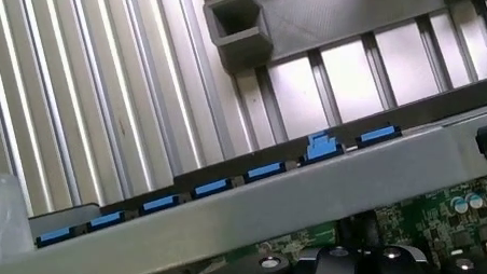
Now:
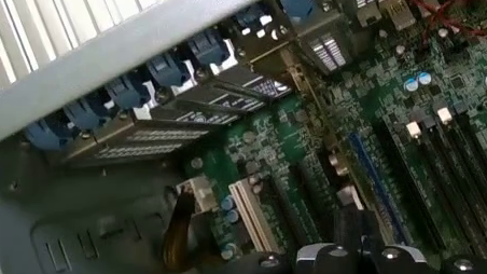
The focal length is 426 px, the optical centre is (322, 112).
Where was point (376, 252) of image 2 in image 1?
on the gripper
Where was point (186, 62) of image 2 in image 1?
hidden
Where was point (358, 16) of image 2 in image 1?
hidden
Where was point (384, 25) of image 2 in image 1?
hidden
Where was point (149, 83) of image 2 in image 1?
hidden
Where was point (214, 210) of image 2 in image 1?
out of view
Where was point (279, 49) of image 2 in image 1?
hidden
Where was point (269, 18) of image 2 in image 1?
hidden
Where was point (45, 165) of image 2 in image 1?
out of view
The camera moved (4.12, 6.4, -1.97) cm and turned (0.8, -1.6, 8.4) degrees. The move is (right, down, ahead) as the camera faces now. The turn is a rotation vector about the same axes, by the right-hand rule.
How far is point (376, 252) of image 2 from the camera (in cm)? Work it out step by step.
Match in image 1: it moves with the camera, so can't triangulate
Estimated depth ≈ 12.0 cm
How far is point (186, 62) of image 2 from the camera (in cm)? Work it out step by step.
Match in image 1: hidden, so can't triangulate
Estimated depth ≈ 18.1 cm
